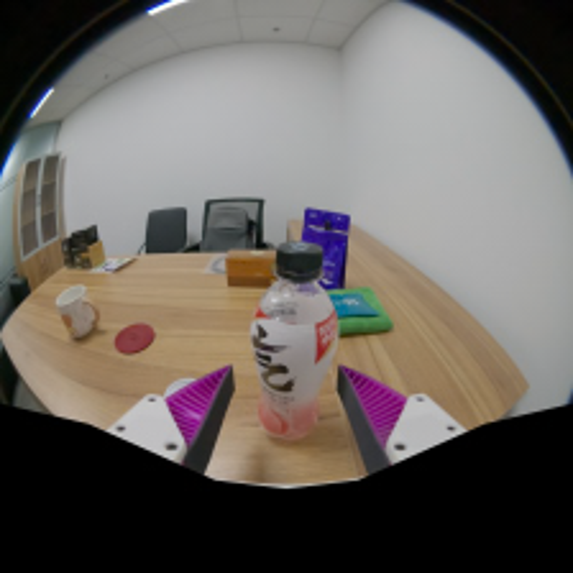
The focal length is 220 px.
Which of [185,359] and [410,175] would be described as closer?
[185,359]

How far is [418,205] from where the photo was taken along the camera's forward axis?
768mm

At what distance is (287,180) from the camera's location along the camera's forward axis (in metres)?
1.676

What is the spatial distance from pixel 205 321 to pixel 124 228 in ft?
6.532

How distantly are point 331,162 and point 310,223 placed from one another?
1439 millimetres

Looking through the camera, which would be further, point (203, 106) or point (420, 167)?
point (203, 106)

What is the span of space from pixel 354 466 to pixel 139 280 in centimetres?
68.6

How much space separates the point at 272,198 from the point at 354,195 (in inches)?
25.87

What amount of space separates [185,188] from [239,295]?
157.4 cm

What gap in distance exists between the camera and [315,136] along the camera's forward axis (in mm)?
1535

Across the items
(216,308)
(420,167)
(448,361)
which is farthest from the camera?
(420,167)

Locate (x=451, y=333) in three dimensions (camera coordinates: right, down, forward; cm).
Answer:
(36.4, 10.6, 38.6)

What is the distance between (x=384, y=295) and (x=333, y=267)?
0.538 ft

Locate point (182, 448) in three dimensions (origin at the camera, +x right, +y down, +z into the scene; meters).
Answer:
(-0.040, 0.062, 0.060)

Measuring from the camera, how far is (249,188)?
5.501ft

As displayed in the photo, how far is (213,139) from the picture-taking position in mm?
1473

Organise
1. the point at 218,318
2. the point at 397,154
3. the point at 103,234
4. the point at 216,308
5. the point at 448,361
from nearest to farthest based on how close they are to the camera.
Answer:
the point at 448,361 → the point at 218,318 → the point at 216,308 → the point at 397,154 → the point at 103,234

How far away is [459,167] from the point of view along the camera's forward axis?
0.480 meters

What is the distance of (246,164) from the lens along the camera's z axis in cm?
159.5

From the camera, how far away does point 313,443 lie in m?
0.207

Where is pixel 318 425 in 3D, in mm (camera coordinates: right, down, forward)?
(38, 169, 230)

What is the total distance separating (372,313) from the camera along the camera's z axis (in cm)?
40.1

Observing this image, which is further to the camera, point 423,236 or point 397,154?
point 397,154
